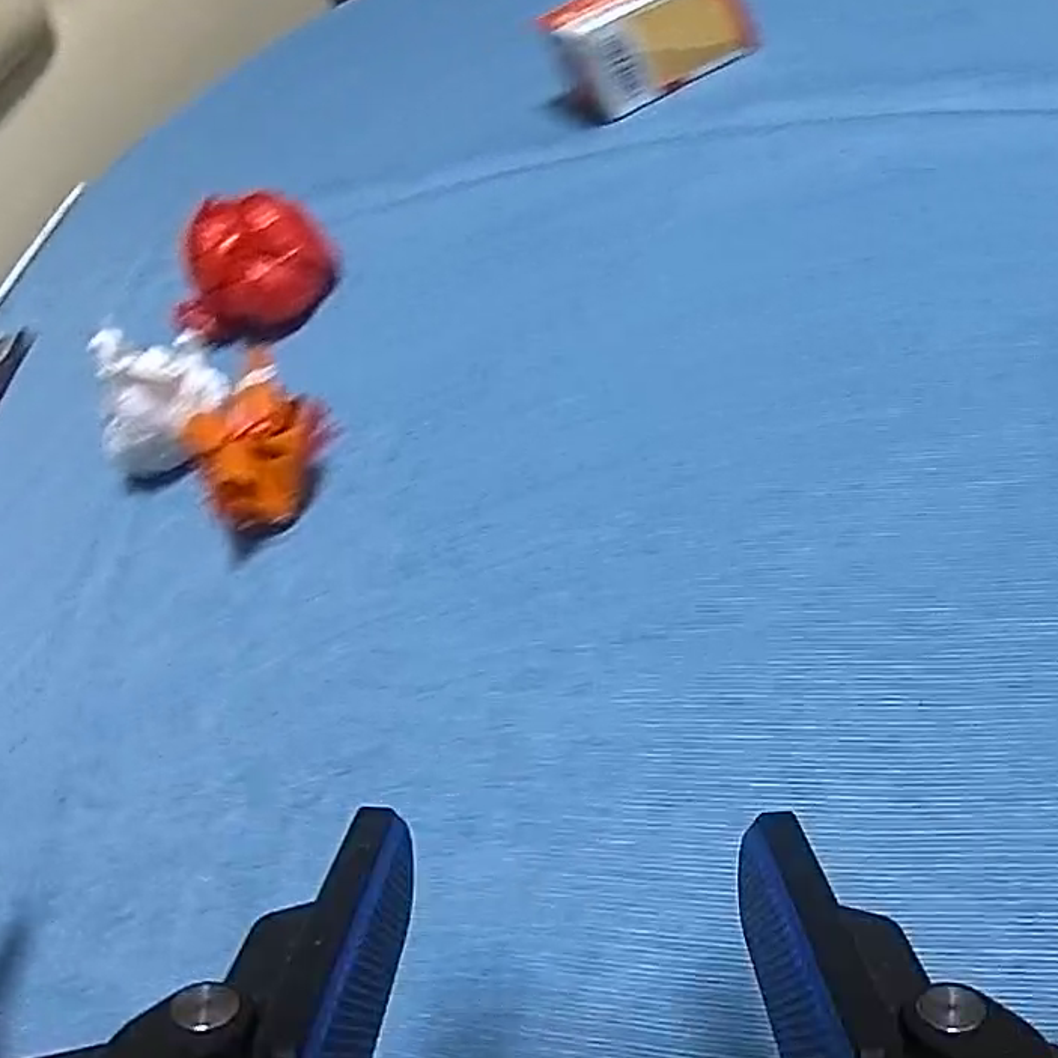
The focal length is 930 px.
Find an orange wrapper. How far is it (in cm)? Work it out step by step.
Location: (258, 453)
Opposite edges: (207, 496), (321, 410)
Size in the image = √((321 - 207)² + (496 - 410)²) = 143 px
Physical size ≈ 4.8 cm
Distance from the camera = focal length · physical size / size in the image = 930 · 4.8 / 143 = 31.2 cm
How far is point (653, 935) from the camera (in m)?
0.19
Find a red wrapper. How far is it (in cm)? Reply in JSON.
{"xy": [258, 258], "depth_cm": 35.8}
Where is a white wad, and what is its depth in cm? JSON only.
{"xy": [151, 408], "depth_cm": 32.3}
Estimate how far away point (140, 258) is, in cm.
51.6
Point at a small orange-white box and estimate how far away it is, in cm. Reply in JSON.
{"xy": [656, 29], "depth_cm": 35.0}
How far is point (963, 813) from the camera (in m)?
0.17
